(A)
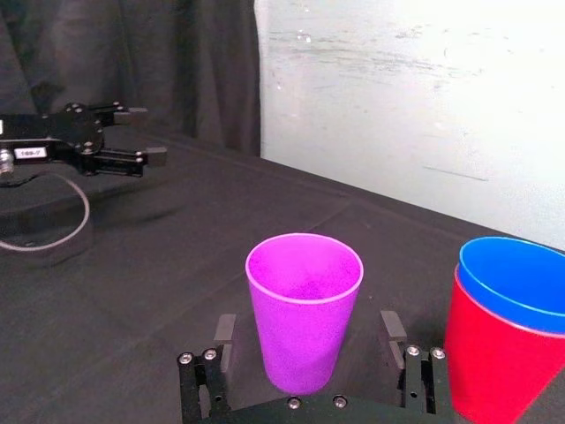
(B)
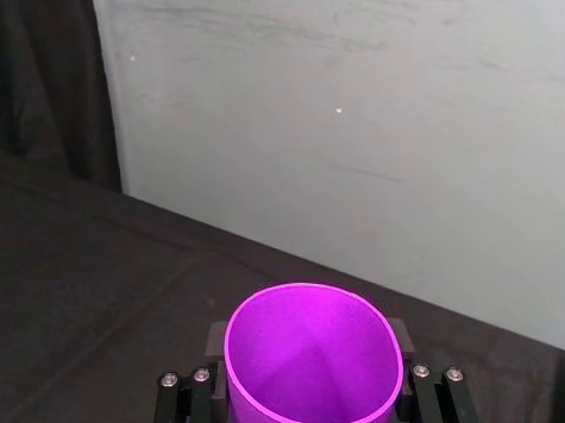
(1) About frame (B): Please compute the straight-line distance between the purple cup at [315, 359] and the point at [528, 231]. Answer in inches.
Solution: 21.1 inches
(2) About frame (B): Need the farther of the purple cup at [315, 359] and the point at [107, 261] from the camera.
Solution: the point at [107, 261]
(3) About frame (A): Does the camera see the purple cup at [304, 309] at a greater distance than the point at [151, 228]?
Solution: no
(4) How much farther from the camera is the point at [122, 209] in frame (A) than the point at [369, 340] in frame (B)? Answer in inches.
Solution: 9.7 inches
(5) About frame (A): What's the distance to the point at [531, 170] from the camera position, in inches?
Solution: 23.6 inches
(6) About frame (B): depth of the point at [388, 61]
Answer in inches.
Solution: 24.1 inches
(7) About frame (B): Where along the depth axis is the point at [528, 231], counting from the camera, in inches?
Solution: 24.5 inches
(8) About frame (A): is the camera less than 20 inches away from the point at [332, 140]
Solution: no
